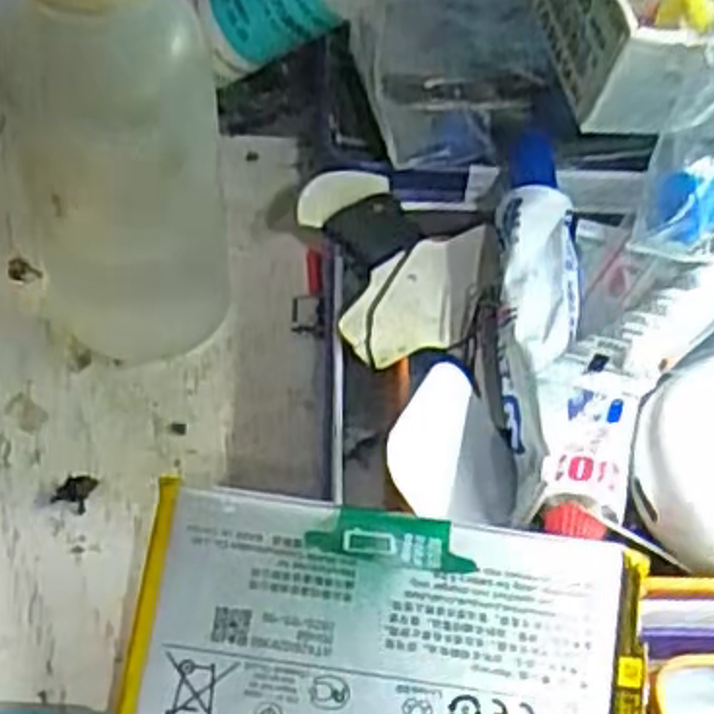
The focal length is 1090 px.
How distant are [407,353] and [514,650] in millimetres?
67

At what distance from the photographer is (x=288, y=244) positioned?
0.835ft

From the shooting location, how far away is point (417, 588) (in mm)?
168

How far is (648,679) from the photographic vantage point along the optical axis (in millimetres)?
164

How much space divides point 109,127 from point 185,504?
0.061 meters

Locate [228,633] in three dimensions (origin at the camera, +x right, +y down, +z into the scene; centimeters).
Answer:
(-2.0, 4.3, 16.6)

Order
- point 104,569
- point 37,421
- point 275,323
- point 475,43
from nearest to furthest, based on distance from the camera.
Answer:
1. point 104,569
2. point 37,421
3. point 275,323
4. point 475,43

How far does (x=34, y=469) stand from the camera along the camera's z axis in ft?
0.681

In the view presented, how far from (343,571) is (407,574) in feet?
0.033

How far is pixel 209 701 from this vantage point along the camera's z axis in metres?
0.161

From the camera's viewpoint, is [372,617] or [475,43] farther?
[475,43]

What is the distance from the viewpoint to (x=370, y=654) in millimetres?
165

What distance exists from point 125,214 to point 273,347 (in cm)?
4.5

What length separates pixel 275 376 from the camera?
0.739 feet

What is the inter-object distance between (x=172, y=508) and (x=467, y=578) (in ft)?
0.159

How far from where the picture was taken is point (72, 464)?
20.8 centimetres

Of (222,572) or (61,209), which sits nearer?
(222,572)

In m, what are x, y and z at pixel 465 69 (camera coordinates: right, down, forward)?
(0.025, -0.065, 0.262)

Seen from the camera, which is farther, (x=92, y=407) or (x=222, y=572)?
(x=92, y=407)

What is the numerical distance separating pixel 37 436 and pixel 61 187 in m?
0.049

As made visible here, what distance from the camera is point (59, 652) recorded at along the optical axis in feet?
0.596

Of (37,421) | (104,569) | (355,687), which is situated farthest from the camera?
(37,421)

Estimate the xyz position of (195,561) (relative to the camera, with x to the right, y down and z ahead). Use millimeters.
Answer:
(-26, 33, 171)
